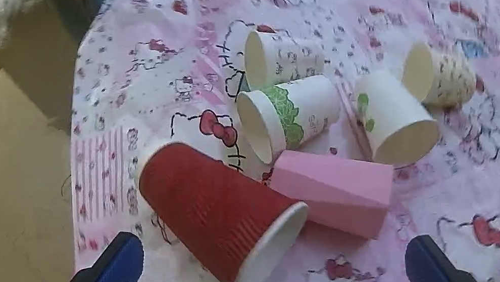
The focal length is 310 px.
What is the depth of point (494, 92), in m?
0.34
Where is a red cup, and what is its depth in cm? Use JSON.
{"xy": [221, 215], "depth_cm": 20.0}
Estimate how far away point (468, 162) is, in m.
0.30
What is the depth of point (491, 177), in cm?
28.7
